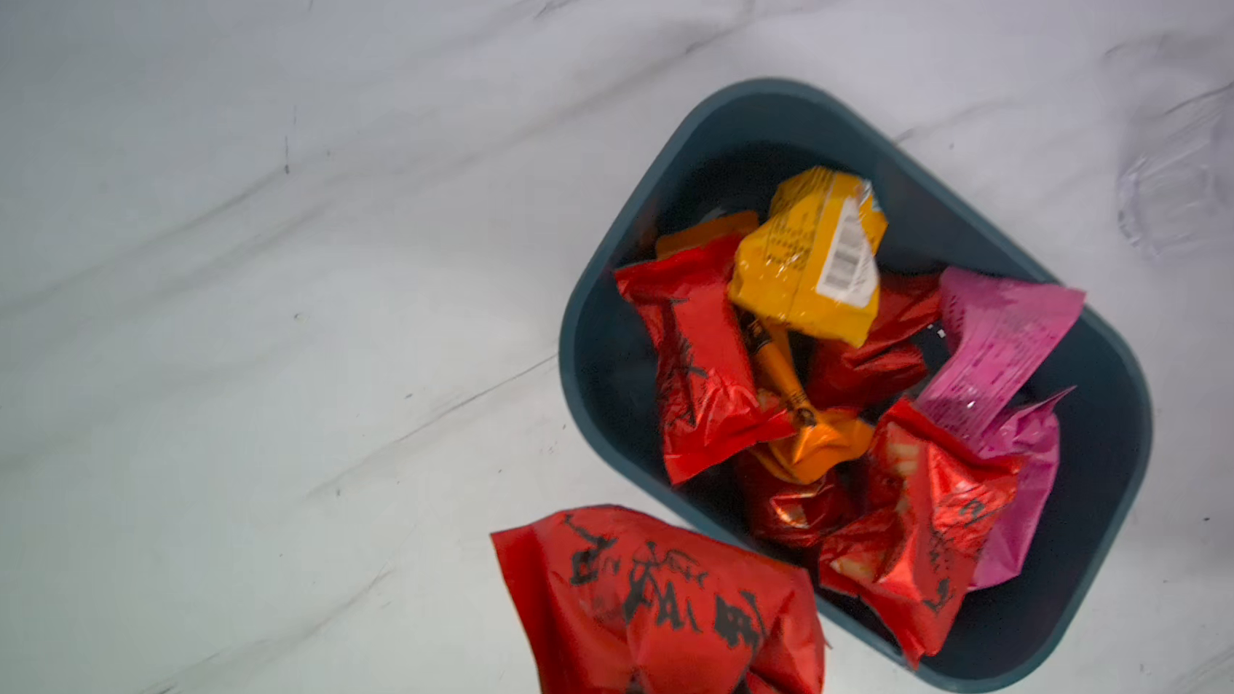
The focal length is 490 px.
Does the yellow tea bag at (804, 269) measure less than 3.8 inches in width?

yes

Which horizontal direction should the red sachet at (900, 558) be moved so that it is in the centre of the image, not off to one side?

left

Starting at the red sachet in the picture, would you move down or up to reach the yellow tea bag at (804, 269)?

up

